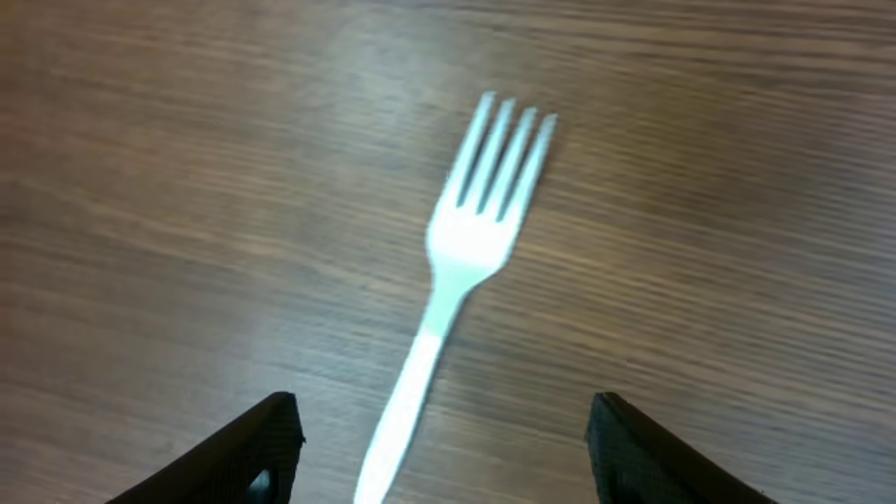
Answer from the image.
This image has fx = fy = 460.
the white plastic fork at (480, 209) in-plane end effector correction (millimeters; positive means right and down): [11, -18]
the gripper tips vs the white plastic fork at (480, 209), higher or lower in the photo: lower
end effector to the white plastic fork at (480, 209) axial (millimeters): 72
